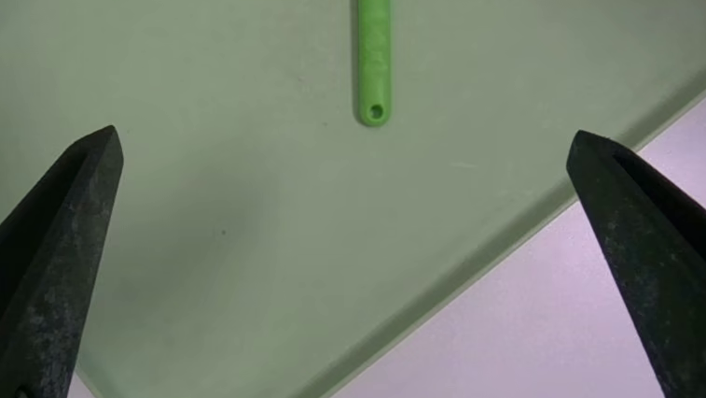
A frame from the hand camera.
(1) Where along the depth axis is the tray seen at (224, 250), counting from the camera, in mm?
Solution: 275 mm
(2) Where along the depth axis is the spoon seen at (373, 35), counting from the camera, in mm?
Solution: 270 mm
(3) Where along the depth axis is the spot at (518, 368), counting from the camera, in mm?
Solution: 289 mm
(4) Where along the depth axis is the spot at (581, 319), counting from the camera, in mm?
Solution: 290 mm
